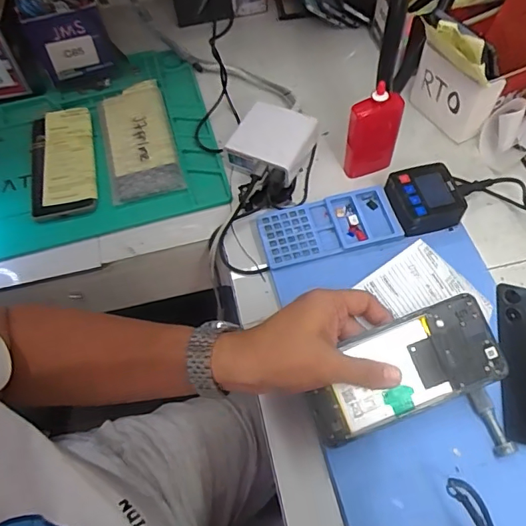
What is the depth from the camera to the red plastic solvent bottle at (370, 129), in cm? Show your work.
Edge pixels: (381, 80), (359, 177)
True size across the line of sight ≈ 11.2 cm
Size in the image = √((381 − 359)² + (177 − 80)²) = 99 px
Focal length ≈ 480 px
Distance = focal length × true size ÷ size in the image = 480 × 11.2 ÷ 99 = 54.3 cm
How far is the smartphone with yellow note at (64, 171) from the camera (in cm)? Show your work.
Edge pixels: (57, 110), (65, 217)
True size across the line of sight ≈ 13.4 cm
Size in the image = √((65 − 57)² + (217 − 110)²) = 107 px
Distance = focal length × true size ÷ size in the image = 480 × 13.4 ÷ 107 = 60.1 cm
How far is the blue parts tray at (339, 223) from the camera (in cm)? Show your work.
Edge pixels: (261, 245), (393, 211)
True size across the line of sight ≈ 15.1 cm
Size in the image = √((393 − 261)² + (245 − 211)²) = 136 px
Distance = focal length × true size ÷ size in the image = 480 × 15.1 ÷ 136 = 53.3 cm
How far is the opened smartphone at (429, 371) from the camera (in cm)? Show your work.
Edge pixels: (311, 405), (491, 333)
True size across the line of sight ≈ 15.9 cm
Size in the image = √((491 − 311)² + (405 − 333)²) = 194 px
Distance = focal length × true size ÷ size in the image = 480 × 15.9 ÷ 194 = 39.3 cm
